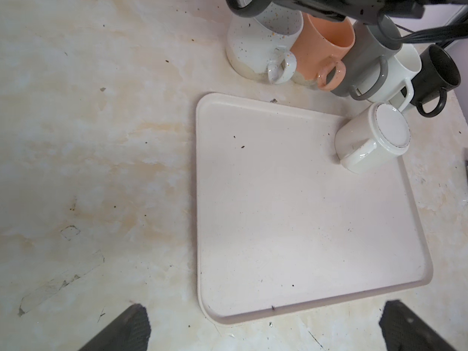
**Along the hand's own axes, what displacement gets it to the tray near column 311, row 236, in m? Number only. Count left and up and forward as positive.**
[-0.068, -0.137, 0.214]

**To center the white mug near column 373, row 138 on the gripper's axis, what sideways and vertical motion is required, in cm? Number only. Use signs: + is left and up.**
[-15.8, -2.6]

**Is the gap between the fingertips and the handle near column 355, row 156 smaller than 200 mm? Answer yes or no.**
no

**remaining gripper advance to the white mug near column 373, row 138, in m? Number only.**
0.278

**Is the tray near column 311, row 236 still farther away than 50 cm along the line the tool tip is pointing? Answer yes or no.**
no

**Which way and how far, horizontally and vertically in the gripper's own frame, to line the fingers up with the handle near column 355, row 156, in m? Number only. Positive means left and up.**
[-0.139, -0.053]

